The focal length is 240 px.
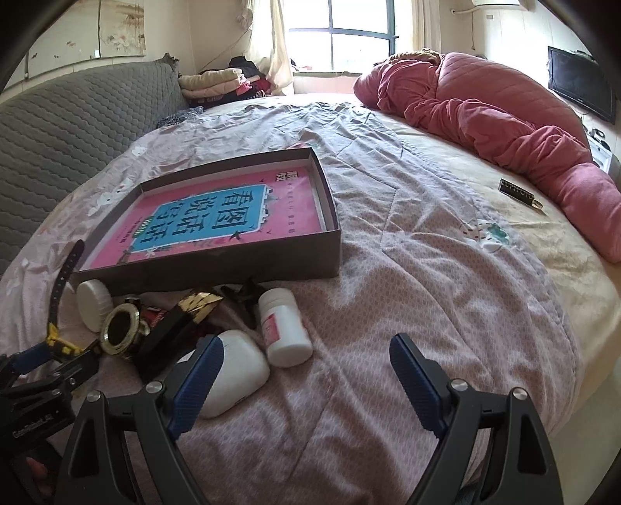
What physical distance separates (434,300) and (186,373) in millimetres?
162

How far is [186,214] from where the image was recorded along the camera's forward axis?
0.864 ft

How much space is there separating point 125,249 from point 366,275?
0.270m

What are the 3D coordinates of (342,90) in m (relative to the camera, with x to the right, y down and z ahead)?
(0.402, -2.150, 2.202)

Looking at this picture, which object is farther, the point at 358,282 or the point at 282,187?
the point at 282,187

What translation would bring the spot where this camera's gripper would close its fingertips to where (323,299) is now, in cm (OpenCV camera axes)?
(0.9, -1.8, 3.0)

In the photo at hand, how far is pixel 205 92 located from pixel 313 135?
162.5 cm

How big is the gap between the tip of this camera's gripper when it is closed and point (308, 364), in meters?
0.017

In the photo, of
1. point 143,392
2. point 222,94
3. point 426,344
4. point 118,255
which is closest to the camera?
point 143,392

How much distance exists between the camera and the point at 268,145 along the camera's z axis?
447mm

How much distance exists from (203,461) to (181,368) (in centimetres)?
6.8

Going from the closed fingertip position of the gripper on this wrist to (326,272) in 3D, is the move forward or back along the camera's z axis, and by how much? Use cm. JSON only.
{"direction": "forward", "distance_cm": 5.2}

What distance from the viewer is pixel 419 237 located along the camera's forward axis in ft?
0.722

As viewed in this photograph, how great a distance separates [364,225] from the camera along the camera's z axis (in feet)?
0.724

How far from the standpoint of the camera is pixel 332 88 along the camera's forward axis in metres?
2.193

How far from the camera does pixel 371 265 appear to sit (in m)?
0.172

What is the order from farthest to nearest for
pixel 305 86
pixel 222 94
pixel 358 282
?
pixel 305 86, pixel 222 94, pixel 358 282

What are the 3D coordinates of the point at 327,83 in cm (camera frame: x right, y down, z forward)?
(23.0, -221.0, 215.2)

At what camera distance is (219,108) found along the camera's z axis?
121.3 cm

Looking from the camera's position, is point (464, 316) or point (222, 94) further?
point (222, 94)

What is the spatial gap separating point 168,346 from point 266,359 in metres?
0.067

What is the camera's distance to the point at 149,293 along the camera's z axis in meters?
0.181

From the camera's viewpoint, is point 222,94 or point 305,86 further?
point 305,86

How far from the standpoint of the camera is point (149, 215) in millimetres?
284

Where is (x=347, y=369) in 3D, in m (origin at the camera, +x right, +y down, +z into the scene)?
(0.023, 0.056, 0.129)

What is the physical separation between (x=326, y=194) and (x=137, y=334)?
0.659ft

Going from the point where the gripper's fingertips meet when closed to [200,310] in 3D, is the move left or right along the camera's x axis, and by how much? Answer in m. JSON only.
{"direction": "left", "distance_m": 0.073}
